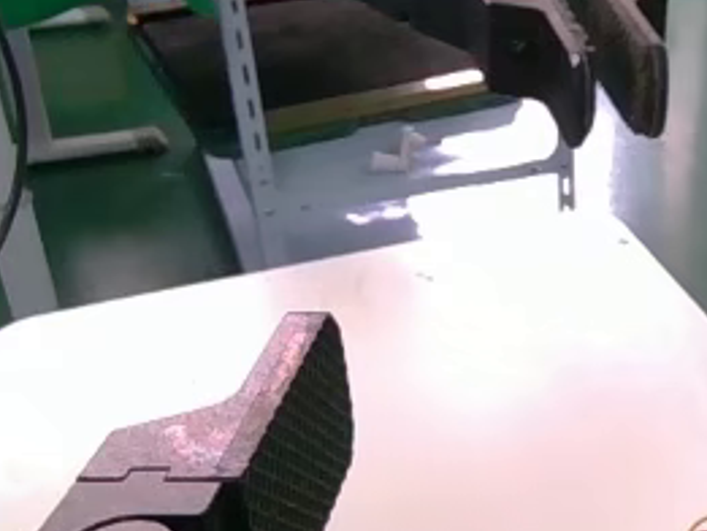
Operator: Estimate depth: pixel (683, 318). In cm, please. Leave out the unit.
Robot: 104.2
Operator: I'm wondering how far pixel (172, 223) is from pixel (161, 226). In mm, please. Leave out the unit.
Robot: 22
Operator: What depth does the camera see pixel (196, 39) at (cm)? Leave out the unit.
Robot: 222.3
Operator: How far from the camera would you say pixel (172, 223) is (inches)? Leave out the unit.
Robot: 99.3
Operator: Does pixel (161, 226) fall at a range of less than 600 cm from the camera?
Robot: yes
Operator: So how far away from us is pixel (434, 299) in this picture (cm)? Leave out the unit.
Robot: 109.7
